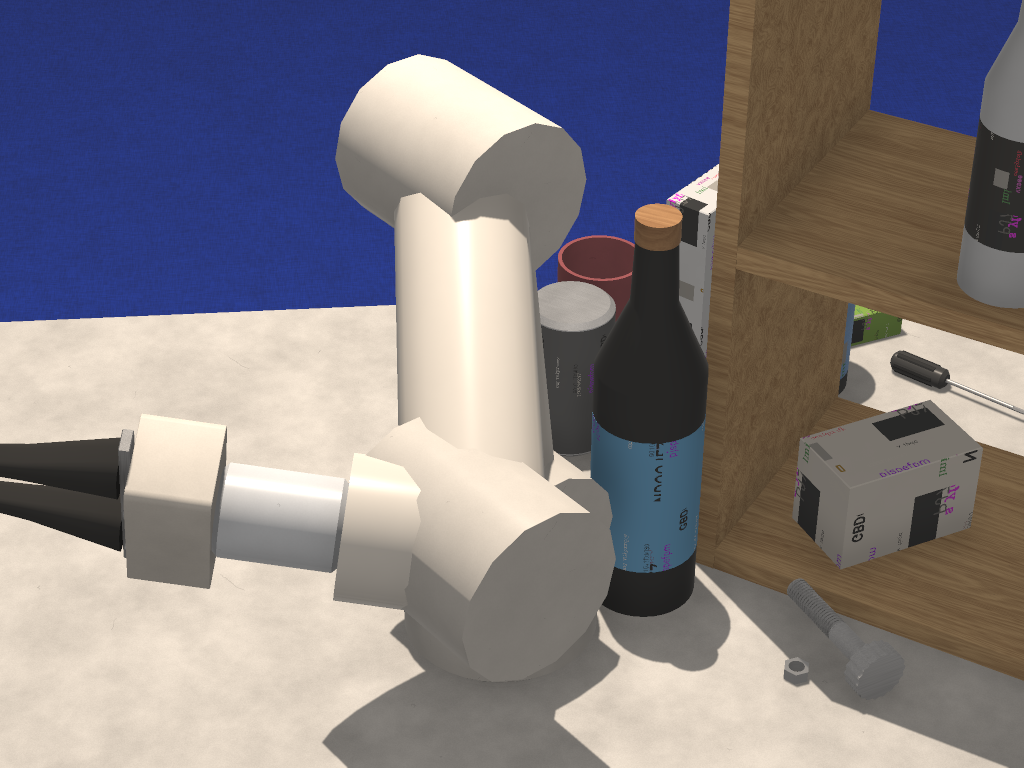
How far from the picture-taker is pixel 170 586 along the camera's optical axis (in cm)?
154.1

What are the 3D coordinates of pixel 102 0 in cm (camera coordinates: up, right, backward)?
(71.2, -76.1, -404.6)

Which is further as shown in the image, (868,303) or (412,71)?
(868,303)

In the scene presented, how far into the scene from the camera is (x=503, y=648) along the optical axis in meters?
1.12

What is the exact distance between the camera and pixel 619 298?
5.484 feet

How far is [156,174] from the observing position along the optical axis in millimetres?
3513

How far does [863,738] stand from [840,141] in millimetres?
413

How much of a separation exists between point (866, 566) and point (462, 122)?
49.6 cm

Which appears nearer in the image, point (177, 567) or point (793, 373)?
point (177, 567)

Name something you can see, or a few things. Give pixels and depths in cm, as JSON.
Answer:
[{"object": "bottle", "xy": [651, 427], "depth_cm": 142.2}, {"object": "box", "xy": [886, 483], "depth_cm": 150.4}]

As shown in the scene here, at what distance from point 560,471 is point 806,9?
0.33 metres

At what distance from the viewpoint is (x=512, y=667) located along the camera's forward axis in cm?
113.1

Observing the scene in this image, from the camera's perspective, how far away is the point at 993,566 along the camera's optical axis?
5.041ft

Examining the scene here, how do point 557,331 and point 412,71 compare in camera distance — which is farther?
point 557,331

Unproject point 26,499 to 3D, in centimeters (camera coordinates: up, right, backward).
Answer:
(-6.1, -25.6, -115.0)

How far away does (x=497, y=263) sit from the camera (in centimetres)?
120.8

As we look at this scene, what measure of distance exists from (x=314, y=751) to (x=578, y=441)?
14.25 inches

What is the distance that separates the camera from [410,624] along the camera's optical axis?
1.48 meters
